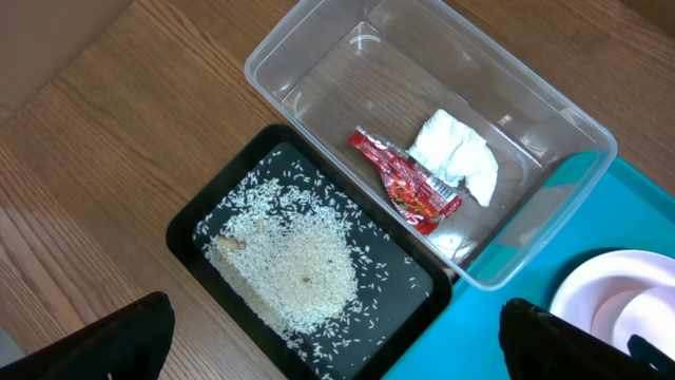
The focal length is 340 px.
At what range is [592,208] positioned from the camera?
38.8cm

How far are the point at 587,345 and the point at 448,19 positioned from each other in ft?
1.11

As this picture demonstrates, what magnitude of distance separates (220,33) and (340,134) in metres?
0.22

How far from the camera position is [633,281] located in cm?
36.1

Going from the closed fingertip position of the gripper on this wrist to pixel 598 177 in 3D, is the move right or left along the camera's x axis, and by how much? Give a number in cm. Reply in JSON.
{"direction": "right", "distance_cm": 22.8}

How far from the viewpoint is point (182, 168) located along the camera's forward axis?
16.84 inches

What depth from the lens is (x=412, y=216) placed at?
14.33 inches

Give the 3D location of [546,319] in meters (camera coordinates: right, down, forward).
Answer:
(0.048, 0.029, 0.078)

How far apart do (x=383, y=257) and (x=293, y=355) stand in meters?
0.15

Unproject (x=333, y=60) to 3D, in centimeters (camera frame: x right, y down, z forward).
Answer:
(-0.7, -16.6, 43.3)

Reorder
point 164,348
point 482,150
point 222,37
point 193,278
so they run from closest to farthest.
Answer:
point 164,348
point 482,150
point 193,278
point 222,37

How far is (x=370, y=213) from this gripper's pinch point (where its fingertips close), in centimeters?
30.7

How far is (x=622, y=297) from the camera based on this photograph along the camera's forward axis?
33.8 centimetres

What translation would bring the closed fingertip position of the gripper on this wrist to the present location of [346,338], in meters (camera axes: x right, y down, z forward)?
(0.009, 0.130, 0.287)

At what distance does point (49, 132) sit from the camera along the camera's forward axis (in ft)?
1.47

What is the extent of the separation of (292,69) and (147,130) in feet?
0.68

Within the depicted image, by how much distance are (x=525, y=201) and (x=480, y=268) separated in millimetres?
101

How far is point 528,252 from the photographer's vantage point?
0.29 metres

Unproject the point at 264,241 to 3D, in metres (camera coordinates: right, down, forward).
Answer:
(-0.088, 0.058, 0.403)

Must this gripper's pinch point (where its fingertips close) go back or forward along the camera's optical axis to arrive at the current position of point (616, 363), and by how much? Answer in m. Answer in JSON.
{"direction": "back", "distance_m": 0.035}

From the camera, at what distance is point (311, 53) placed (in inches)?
15.93

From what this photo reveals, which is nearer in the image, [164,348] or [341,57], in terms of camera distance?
[164,348]

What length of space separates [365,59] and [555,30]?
243 mm

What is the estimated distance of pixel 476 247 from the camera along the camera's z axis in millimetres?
389

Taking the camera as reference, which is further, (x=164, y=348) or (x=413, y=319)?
(x=413, y=319)

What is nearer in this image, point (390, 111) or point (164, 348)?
point (164, 348)

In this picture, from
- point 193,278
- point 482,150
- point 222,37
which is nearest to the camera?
point 482,150
